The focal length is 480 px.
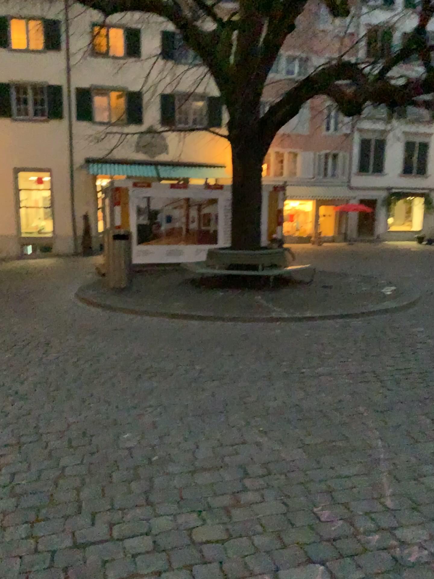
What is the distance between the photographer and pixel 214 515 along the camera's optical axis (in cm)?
232

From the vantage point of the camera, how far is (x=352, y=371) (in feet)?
15.0

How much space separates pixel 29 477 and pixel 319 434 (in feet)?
5.95

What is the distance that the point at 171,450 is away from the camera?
2986 mm

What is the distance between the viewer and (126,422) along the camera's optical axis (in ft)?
11.1

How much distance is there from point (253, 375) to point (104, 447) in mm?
1811

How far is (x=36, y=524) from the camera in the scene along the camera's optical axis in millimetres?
2254

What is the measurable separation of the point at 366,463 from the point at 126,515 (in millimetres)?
1416

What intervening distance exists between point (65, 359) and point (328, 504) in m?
3.19

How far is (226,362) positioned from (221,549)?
9.28 feet

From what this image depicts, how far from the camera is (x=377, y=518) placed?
7.60 ft

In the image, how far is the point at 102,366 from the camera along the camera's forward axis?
184 inches

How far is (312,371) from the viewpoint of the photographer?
4.60 metres

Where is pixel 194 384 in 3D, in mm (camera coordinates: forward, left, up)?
(4223, 191, -891)

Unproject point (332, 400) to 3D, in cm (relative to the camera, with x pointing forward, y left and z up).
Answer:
(383, -93, -93)

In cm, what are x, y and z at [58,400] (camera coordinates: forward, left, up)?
(379, 124, -92)

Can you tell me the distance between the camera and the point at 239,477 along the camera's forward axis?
8.77 ft
